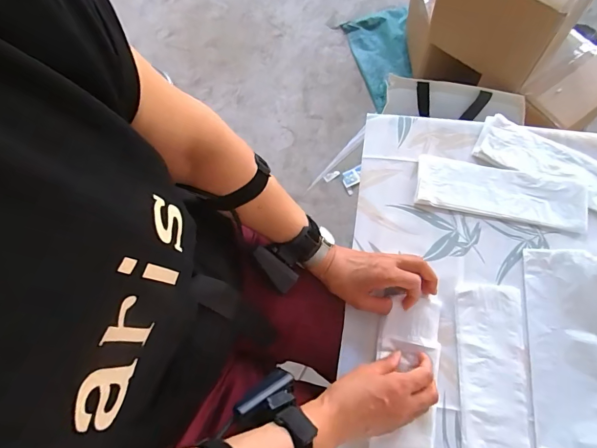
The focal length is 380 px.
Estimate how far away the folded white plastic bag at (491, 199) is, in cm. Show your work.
Edge pixels: (416, 178), (587, 210)
Real size ≈ 26.9 cm
Size in the image = √((587 − 416)² + (210 − 178)²) = 174 px
Distance = focal length × real size / size in the image = 380 × 26.9 / 174 = 58.7 cm
